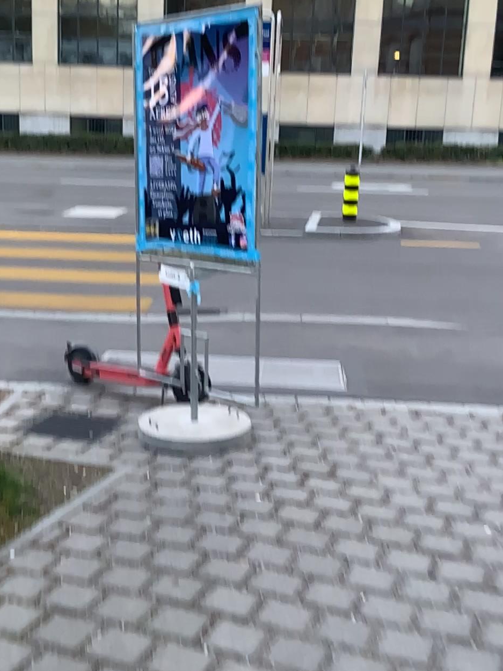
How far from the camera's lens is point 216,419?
15.6ft

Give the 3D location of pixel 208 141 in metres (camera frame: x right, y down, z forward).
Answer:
(-0.22, -1.00, 4.36)

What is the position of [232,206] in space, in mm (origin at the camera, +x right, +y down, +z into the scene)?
(-97, -654, 4312)

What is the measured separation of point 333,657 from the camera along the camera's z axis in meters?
2.68

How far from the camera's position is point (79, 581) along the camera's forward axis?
3050 millimetres

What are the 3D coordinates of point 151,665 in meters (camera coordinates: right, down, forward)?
(-0.29, 0.96, 2.58)

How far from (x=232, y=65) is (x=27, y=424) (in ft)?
7.04

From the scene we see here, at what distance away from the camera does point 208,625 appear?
281 centimetres

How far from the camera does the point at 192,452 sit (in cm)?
437

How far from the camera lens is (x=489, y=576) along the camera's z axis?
3256mm

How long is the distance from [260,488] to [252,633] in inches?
47.7

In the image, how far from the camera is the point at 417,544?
3.49 metres

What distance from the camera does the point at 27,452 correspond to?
166 inches

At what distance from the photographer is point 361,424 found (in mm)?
5045

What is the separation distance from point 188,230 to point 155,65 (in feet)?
3.00

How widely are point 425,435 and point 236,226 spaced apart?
5.30 feet
